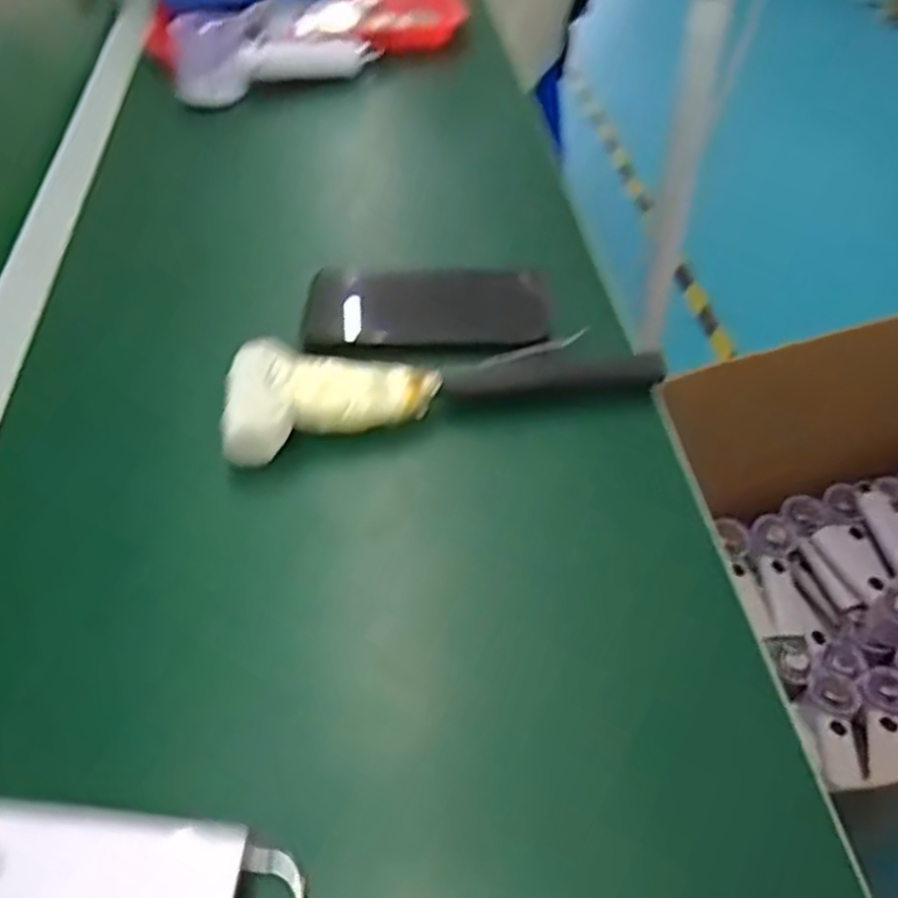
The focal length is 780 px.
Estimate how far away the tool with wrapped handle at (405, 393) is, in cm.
45.6
